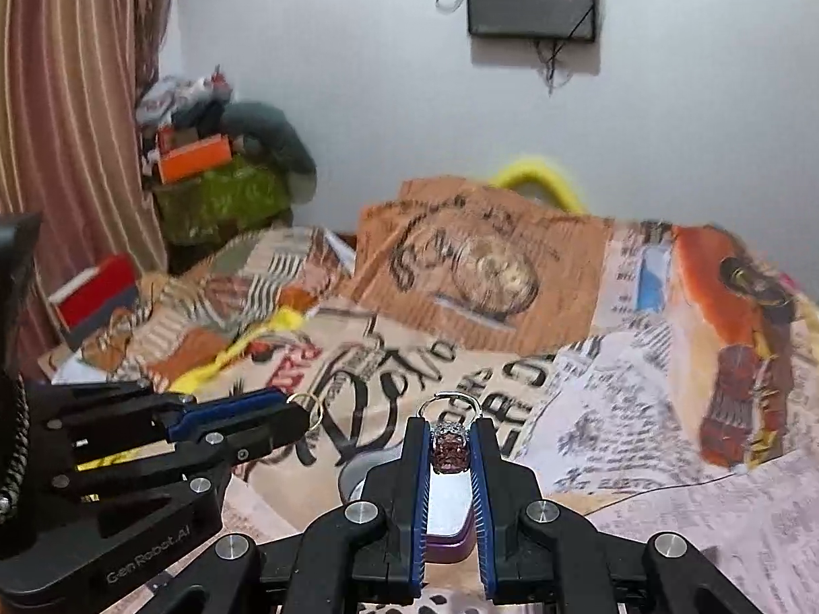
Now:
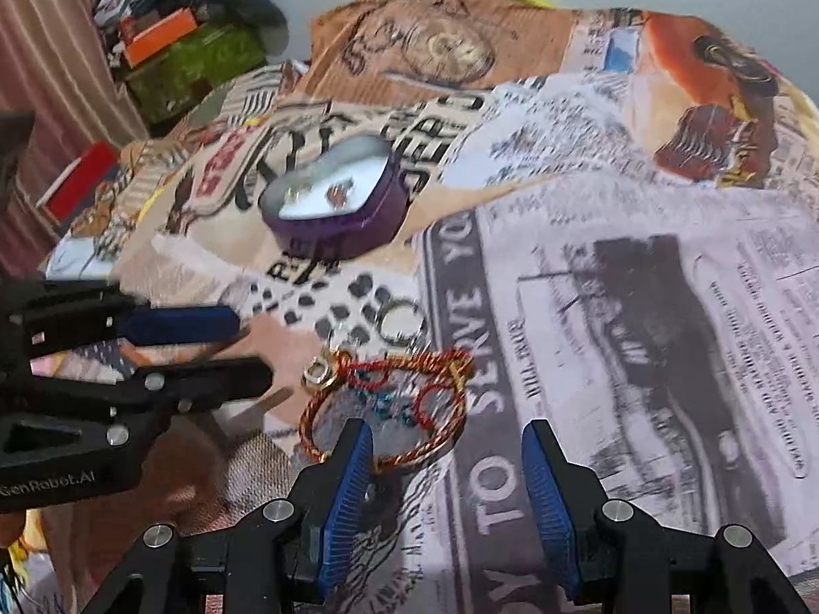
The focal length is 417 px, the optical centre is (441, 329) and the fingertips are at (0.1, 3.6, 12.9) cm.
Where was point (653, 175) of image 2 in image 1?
[699, 474]
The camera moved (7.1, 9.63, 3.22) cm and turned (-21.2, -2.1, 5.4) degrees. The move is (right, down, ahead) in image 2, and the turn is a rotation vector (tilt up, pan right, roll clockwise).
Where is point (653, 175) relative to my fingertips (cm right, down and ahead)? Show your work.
In image 1: (699, 474)
Lens distortion: too large to triangulate
Estimated depth ≈ 24.4 cm
Right of the camera ≈ 14.5 cm
Down from the camera ≈ -10.5 cm
From the fingertips = (right, down, depth) - fingertips = (14.5, -10.5, 24.4) - (0.1, 3.6, 12.9) = (14.4, -14.1, 11.5) cm
Would closing now pinch that exact spot? no
